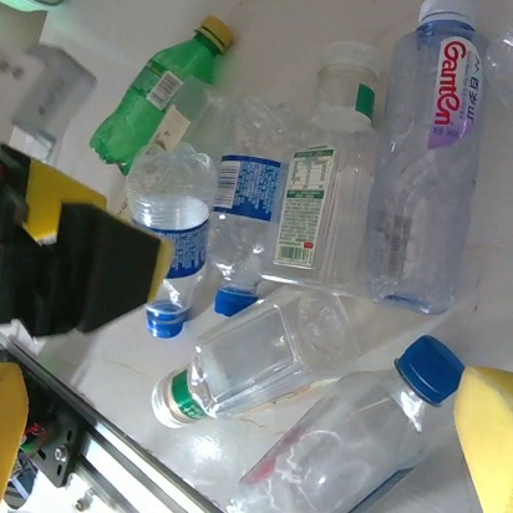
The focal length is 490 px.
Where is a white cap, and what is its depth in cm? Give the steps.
Position in the image: (456, 8)
Opposite edges: (421, 7), (475, 10)
Apparent size = sqrt((475 - 421)^2 + (10 - 7)^2) = 54 px
Physical size ≈ 3.0 cm
Distance from the camera = focal length * physical size / apparent size = 490 * 3.0 / 54 = 27.2 cm
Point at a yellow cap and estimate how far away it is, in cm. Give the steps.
Position in the image: (213, 28)
Opposite edges: (204, 21), (231, 43)
Apparent size = sqrt((231 - 204)^2 + (43 - 21)^2) = 35 px
Physical size ≈ 3.0 cm
Distance from the camera = focal length * physical size / apparent size = 490 * 3.0 / 35 = 42.0 cm
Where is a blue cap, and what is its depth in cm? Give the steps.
Position in the image: (428, 366)
Opposite edges: (413, 387), (450, 350)
Apparent size = sqrt((450 - 413)^2 + (387 - 350)^2) = 52 px
Physical size ≈ 2.7 cm
Distance from the camera = focal length * physical size / apparent size = 490 * 2.7 / 52 = 25.4 cm
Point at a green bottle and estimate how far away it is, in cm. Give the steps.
Position in the image: (130, 127)
Opposite edges: (101, 156), (224, 24)
Apparent size = sqrt((224 - 101)^2 + (156 - 24)^2) = 180 px
Physical size ≈ 16.1 cm
Distance from the camera = focal length * physical size / apparent size = 490 * 16.1 / 180 = 43.8 cm
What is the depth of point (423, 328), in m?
0.290
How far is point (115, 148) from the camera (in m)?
0.431
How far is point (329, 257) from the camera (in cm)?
27.7
